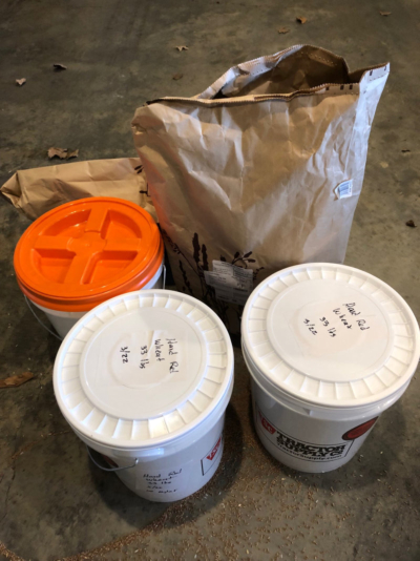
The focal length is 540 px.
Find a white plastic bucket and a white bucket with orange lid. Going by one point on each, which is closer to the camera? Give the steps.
White plastic bucket: at (152, 394), depth: about 90.6 cm
White bucket with orange lid: at (87, 256), depth: about 111.0 cm
Compare the depths: 90.6 < 111.0
Answer: white plastic bucket
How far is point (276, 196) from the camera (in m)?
0.99
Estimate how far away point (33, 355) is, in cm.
137.2
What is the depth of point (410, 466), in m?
1.16
